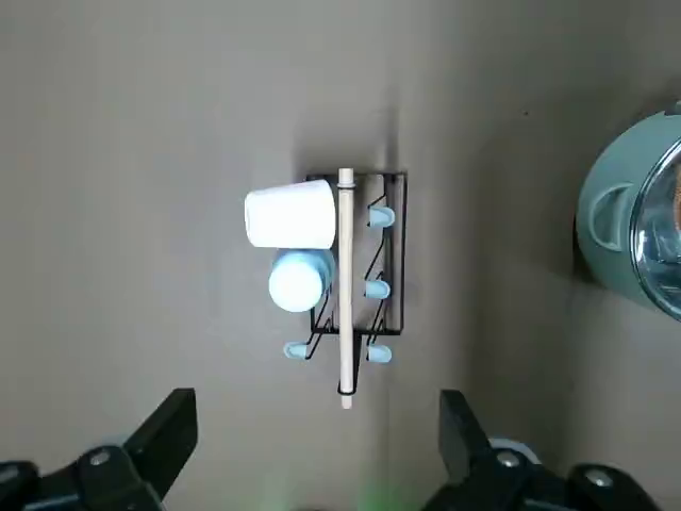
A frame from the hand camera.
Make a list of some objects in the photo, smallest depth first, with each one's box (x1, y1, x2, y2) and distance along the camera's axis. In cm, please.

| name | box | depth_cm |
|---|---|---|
| light blue cup | [369, 207, 396, 229] | 40.4 |
| white cup | [245, 180, 336, 249] | 41.3 |
| light blue cup | [269, 249, 335, 312] | 42.2 |
| light blue cup | [365, 280, 392, 300] | 42.4 |
| light green pot | [576, 105, 681, 319] | 44.9 |
| black wire cup rack | [304, 169, 408, 394] | 57.3 |

